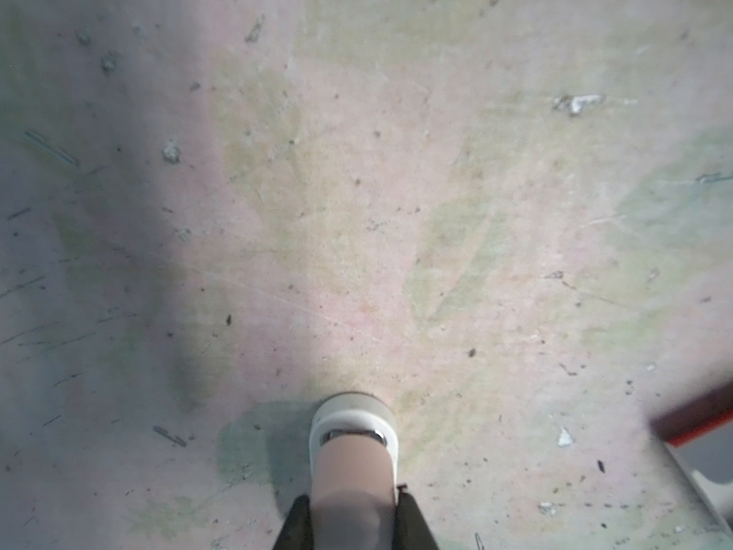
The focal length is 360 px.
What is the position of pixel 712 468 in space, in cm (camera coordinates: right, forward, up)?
(10.0, 10.4, -5.2)

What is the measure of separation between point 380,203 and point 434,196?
12 mm

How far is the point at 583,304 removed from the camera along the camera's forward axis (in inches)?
3.56

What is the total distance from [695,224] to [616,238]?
1.6cm

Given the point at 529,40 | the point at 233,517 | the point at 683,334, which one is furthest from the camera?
the point at 233,517

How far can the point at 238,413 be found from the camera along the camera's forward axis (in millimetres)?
102

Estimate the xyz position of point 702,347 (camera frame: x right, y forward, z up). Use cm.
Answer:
(8.6, 9.5, -1.8)

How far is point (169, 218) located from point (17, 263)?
0.041 meters

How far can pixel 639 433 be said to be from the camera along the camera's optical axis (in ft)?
0.348

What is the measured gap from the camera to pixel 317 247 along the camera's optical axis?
0.084 m

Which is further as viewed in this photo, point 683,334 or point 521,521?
point 521,521

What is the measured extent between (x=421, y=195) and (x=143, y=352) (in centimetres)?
8.2

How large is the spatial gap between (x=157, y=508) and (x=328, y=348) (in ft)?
0.290

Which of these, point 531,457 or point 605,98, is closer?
point 605,98

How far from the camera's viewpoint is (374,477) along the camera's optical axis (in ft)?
0.277

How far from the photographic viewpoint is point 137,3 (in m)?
0.067

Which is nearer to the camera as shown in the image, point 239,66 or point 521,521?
point 239,66

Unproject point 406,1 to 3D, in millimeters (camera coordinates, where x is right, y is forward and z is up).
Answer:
(7, 68, 45)

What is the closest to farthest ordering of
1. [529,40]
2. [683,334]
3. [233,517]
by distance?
[529,40]
[683,334]
[233,517]

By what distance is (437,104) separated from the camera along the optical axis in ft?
0.242

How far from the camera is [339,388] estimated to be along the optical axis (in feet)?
0.325

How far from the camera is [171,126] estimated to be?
74 mm
